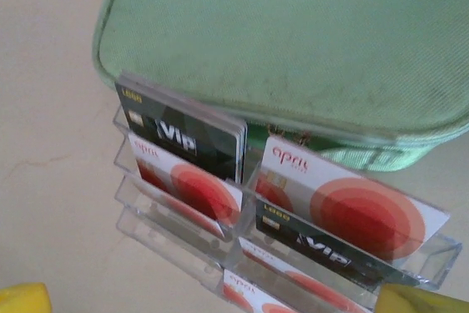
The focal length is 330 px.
Reply with right or left: which side of the credit cards located at (193, 190) is the mint zip case located at (292, 57) on in the image? right
in the photo, does the credit cards located at (193, 190) have to go down or up to get to the mint zip case located at (292, 57)? up
